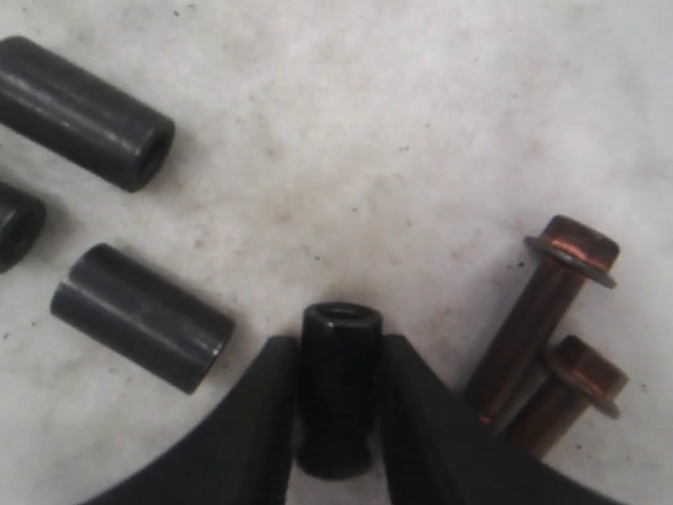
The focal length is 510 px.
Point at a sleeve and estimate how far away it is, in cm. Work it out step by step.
Location: (337, 405)
Edges: (327, 479), (345, 303)
Apparent size = √((345 - 327)² + (479 - 303)²) = 177 px
True size ≈ 3.6 cm
Depth = focal length · true size / apparent size = 510 · 3.6 / 177 = 10.4 cm
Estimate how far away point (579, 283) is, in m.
0.11
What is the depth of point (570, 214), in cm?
12.2
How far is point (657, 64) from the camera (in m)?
0.12
